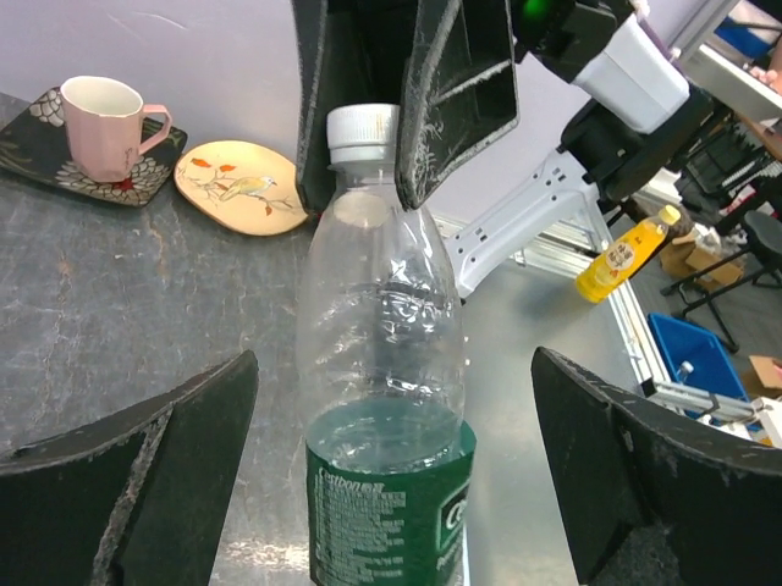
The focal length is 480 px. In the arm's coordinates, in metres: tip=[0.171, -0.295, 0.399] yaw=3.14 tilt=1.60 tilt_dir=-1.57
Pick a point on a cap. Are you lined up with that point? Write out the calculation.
Cap: at (363, 127)
Spot straight below the gripper: (383, 369)
Gap right in the picture ≈ -0.025 m
Gap up in the picture ≈ 0.053 m
Picture right, in the arm's axes = (cos(yaw), sin(yaw)) = (cos(3.14), sin(3.14)) = (-1.000, 0.002)
Picture up, in the arm's axes = (-sin(yaw), cos(yaw)) = (-0.002, -1.000)
Move = gap right × picture right + gap up × picture up = -0.025 × (-1.000, 0.002) + 0.053 × (-0.002, -1.000) = (0.025, -0.053) m
Target = tip + move = (0.171, -0.295) + (0.025, -0.053) = (0.196, -0.348) m
Distance to move = √(0.025² + (-0.053)²) = 0.059 m
Lined up (within 0.02 m)? 0.059 ≥ 0.02, so no
